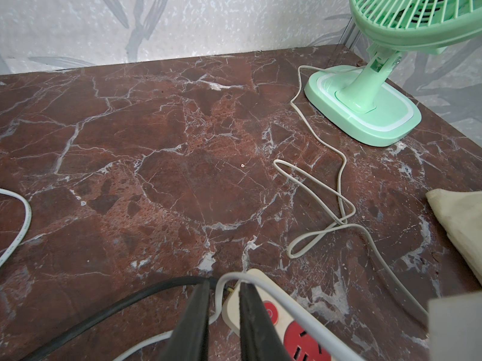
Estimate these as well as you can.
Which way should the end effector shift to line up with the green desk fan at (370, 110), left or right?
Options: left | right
right
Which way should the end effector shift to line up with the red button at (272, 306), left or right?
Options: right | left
right
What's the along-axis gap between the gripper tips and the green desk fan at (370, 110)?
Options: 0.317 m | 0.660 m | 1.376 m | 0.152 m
0.317 m
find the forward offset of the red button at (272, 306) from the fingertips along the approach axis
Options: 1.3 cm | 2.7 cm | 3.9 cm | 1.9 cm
3.9 cm
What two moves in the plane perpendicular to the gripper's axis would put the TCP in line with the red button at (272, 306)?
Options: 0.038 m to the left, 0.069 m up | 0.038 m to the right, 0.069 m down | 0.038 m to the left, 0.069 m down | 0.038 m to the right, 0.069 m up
0.038 m to the right, 0.069 m down
